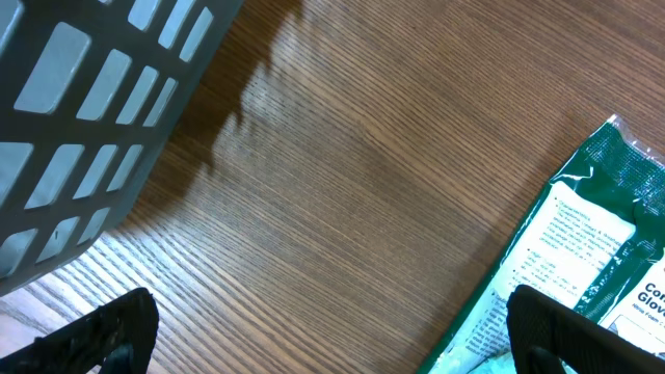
Q1. To centre the grey basket at pixel [105, 58] in the shot, which way should the camera pan, left or right?
A1. Left.

Q2. Suppose the image is mirrored across its horizontal midline. Is the grey basket at pixel [105, 58] then left or right of centre?
A2. Left.

Q3. If the gripper moved sideways into the packet at pixel [583, 252], which side of the gripper, left or right, would trail behind the contact, as the camera sees it?
A3. Left.

